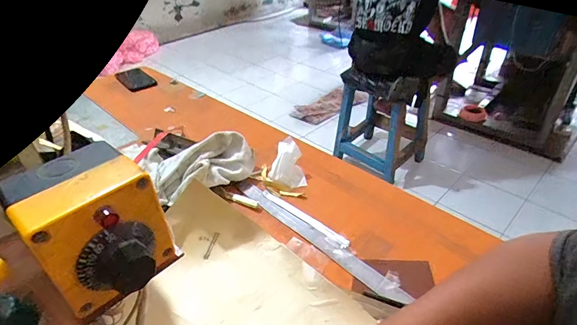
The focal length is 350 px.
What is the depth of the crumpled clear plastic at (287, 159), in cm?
60.6
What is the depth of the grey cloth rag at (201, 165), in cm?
58.7
